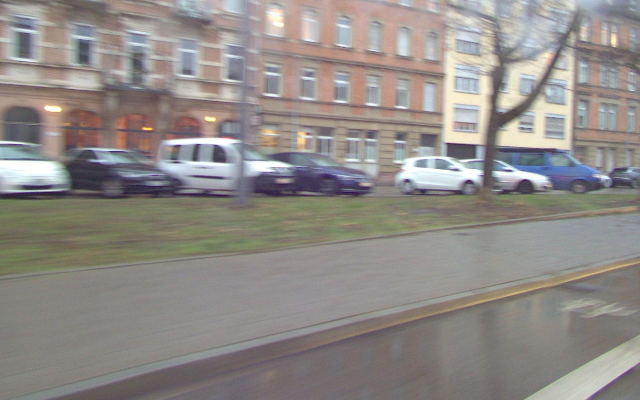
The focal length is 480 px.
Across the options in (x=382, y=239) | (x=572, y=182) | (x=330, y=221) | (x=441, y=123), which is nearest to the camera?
(x=382, y=239)

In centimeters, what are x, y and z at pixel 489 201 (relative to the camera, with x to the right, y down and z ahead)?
(474, 3, 1369)

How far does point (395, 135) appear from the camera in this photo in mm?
31684

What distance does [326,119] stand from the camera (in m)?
29.3

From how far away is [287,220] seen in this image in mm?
9657

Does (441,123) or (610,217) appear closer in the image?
(610,217)

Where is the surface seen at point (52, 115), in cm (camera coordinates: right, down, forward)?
(-1294, -391, 2242)

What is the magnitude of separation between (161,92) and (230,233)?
58.7 ft

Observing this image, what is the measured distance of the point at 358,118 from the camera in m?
30.2

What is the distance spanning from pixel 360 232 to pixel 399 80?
24.6m

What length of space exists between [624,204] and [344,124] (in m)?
17.1

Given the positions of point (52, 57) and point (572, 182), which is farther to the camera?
point (52, 57)

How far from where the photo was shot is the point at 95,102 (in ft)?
76.2

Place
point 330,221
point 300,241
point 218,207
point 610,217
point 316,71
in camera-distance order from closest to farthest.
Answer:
1. point 300,241
2. point 330,221
3. point 218,207
4. point 610,217
5. point 316,71

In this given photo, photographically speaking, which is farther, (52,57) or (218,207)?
(52,57)

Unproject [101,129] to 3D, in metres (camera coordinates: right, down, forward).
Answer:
(-11.03, -3.42, 23.57)

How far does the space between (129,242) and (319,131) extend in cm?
2801

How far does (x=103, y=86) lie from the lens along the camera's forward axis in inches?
887

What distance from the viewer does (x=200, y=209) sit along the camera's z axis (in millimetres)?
10306

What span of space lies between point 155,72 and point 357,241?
1906 centimetres

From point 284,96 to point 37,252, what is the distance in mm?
22637

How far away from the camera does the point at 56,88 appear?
22314 mm

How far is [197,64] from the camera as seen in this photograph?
1001 inches
